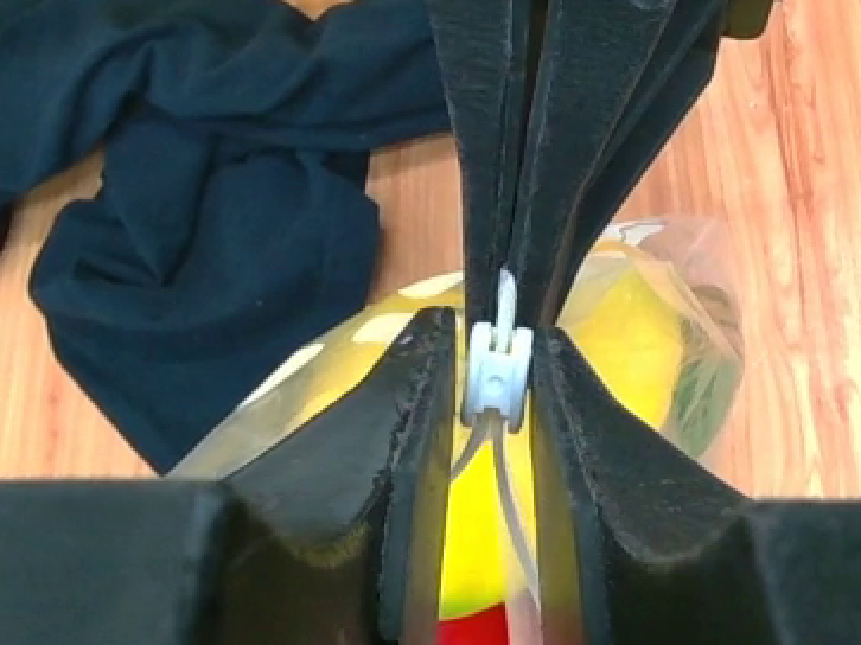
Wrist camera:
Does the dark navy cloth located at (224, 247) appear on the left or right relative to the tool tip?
left

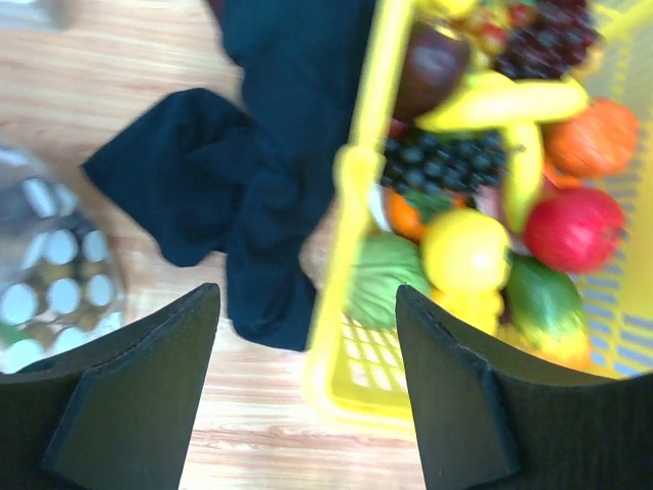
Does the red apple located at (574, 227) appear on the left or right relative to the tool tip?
right

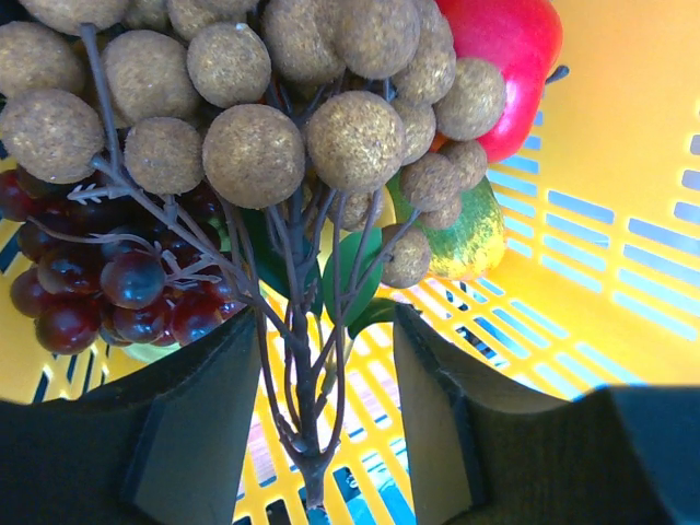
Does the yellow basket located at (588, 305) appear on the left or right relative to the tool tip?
right

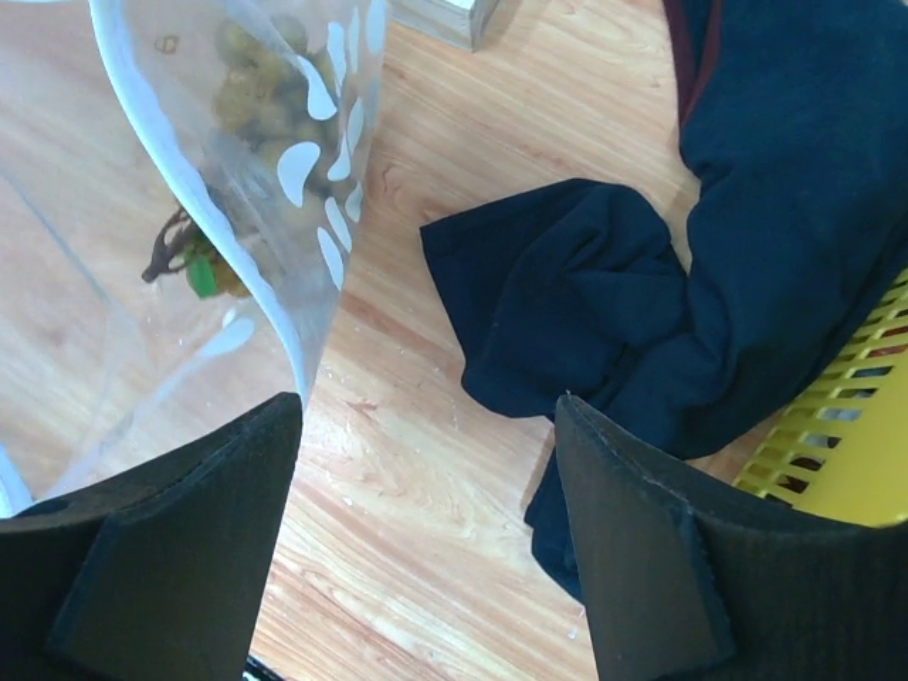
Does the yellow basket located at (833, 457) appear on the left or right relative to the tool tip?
right

